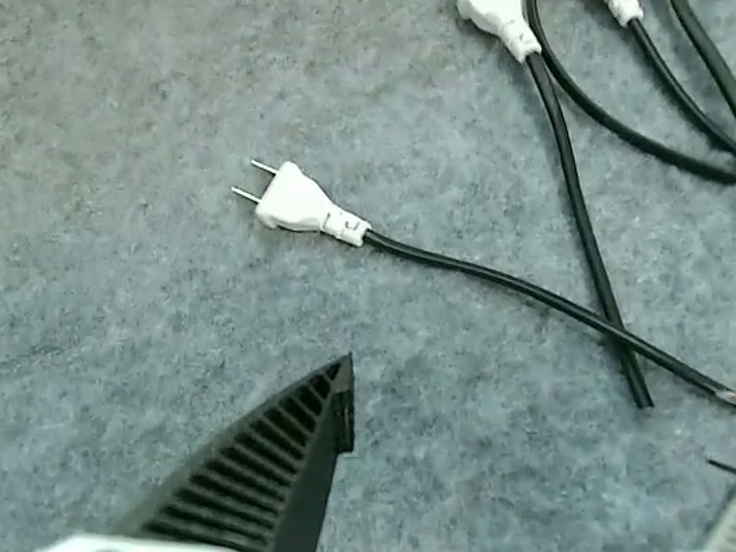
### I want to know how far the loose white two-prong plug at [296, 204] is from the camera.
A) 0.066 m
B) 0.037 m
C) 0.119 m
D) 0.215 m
D)

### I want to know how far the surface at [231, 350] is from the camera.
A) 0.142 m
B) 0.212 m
B)

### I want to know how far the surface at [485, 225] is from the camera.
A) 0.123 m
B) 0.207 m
B)

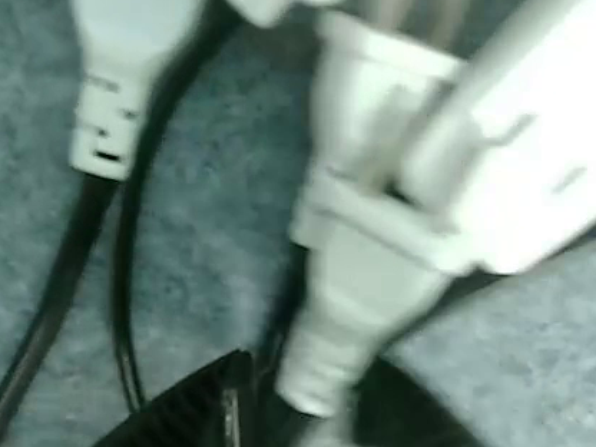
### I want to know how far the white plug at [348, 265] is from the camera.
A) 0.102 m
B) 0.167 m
A)

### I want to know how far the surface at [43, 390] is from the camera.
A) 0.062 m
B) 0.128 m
B)

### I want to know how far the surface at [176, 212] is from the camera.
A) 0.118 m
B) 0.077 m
A)

